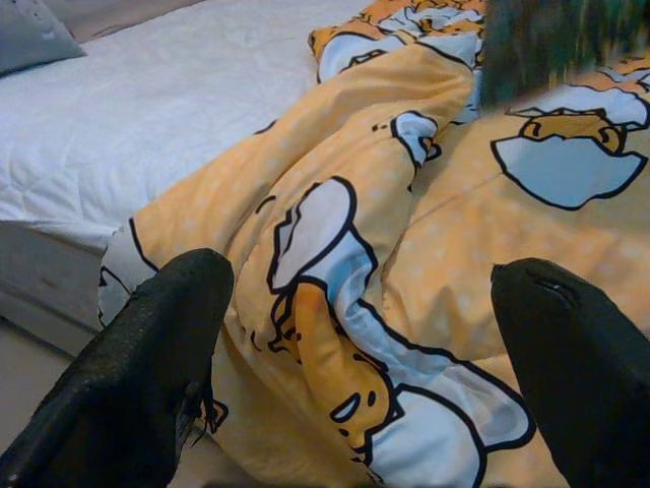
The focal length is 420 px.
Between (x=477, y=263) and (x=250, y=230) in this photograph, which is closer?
(x=477, y=263)

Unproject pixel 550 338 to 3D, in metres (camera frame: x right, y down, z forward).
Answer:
(0.042, 0.018, 0.077)

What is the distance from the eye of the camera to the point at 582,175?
38.5cm

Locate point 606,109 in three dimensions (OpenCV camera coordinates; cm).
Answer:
(30.9, -14.7, 45.7)

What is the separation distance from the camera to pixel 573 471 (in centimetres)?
7.1

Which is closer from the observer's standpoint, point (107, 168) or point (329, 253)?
point (329, 253)

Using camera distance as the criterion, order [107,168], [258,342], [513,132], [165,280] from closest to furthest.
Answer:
[165,280] → [258,342] → [513,132] → [107,168]

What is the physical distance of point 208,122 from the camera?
60.3cm

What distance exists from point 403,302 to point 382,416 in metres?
0.091

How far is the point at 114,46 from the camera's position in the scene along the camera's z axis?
97.1 centimetres

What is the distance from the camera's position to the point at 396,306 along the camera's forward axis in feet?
1.082

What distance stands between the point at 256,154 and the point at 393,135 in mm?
149

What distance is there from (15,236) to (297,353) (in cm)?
49.3

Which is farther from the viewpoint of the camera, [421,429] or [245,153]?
[245,153]

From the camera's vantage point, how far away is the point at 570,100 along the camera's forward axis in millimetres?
485

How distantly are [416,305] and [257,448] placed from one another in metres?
0.288

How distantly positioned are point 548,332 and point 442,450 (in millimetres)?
271

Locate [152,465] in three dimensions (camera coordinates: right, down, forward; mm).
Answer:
(-28, 36, 65)

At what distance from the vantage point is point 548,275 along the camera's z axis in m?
0.085

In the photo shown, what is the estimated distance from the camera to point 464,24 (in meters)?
0.767

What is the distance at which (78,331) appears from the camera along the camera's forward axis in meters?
0.754

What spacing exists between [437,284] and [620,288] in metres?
0.128

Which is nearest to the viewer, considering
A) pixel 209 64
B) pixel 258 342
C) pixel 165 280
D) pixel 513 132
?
pixel 165 280
